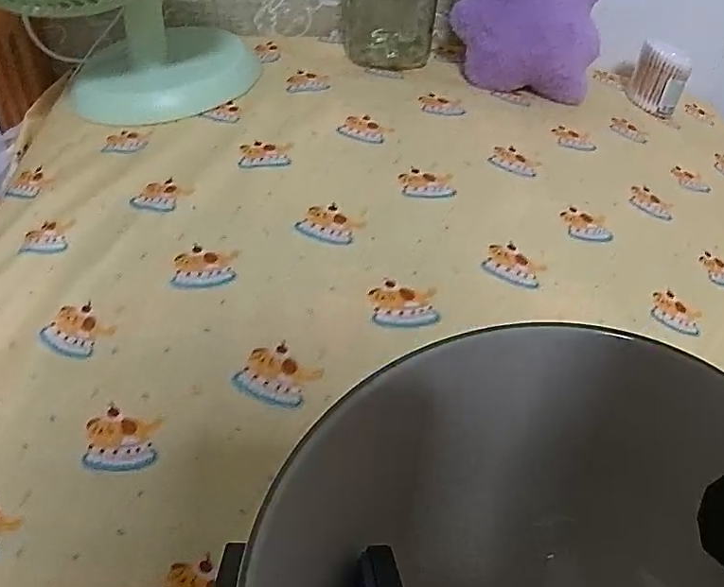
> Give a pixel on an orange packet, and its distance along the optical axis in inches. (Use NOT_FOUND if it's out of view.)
NOT_FOUND
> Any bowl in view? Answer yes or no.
yes
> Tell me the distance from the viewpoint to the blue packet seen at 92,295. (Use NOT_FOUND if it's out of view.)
NOT_FOUND
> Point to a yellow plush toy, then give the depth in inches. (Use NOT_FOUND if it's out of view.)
NOT_FOUND
